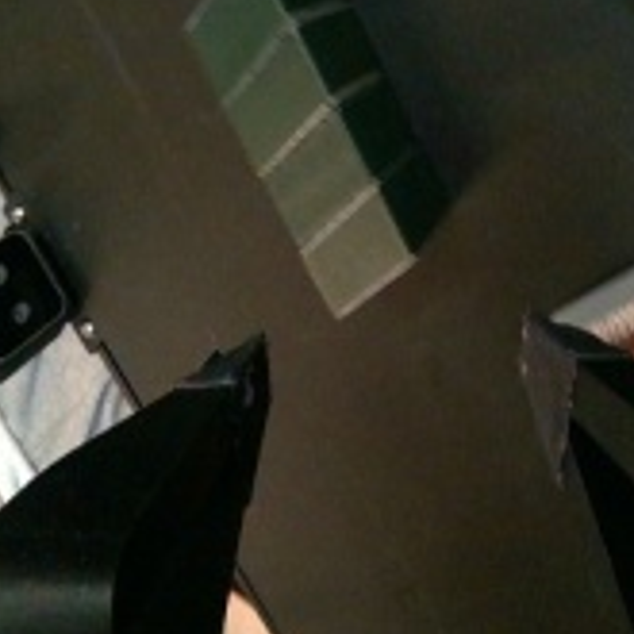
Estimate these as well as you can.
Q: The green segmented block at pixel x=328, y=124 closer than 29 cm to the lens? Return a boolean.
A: True
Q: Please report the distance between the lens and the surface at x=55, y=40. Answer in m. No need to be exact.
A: Estimated at 0.27 m.
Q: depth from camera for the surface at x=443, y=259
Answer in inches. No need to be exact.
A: 8 in, roughly.
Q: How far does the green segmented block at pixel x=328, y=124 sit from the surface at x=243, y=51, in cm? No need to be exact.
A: roughly 3 cm
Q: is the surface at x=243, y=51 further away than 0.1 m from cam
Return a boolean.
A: True
